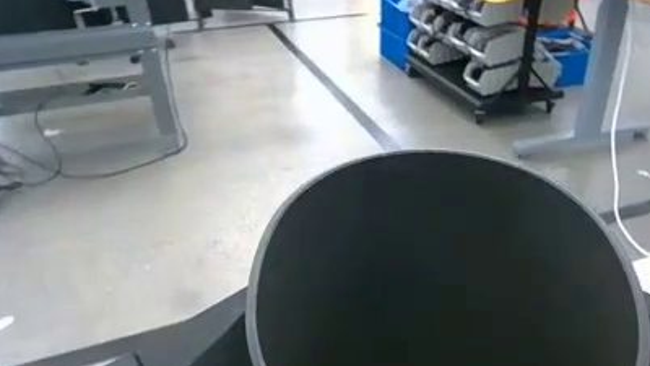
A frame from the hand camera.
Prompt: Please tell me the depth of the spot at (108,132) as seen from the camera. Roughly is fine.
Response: 9 feet

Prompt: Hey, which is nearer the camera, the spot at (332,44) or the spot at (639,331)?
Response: The spot at (639,331)

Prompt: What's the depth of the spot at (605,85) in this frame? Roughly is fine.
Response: 7 feet

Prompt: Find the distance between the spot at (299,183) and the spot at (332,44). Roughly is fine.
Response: 6 feet

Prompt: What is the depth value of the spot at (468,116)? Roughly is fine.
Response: 9 feet

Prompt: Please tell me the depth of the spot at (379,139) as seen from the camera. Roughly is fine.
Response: 8 feet

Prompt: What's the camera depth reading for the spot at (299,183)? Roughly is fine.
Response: 7 feet

